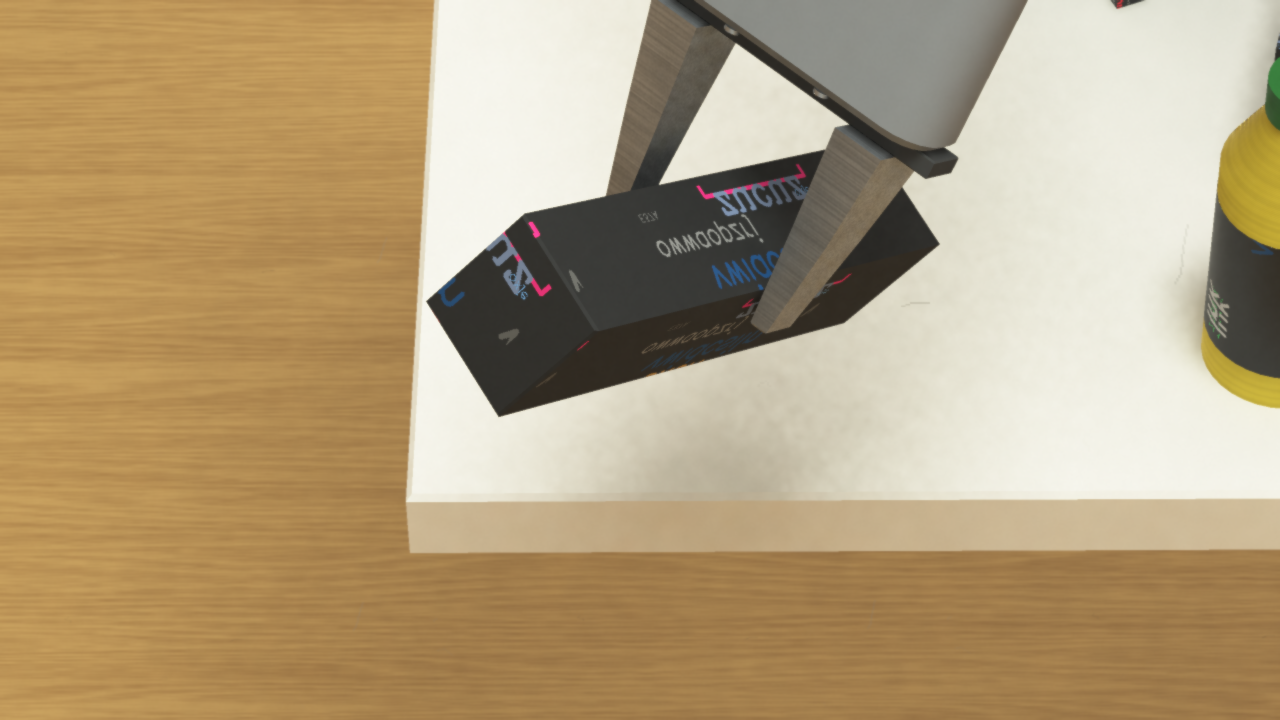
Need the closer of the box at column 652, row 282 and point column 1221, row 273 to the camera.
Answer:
box at column 652, row 282
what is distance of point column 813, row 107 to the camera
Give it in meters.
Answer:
1.70
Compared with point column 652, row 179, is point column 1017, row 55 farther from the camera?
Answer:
Yes
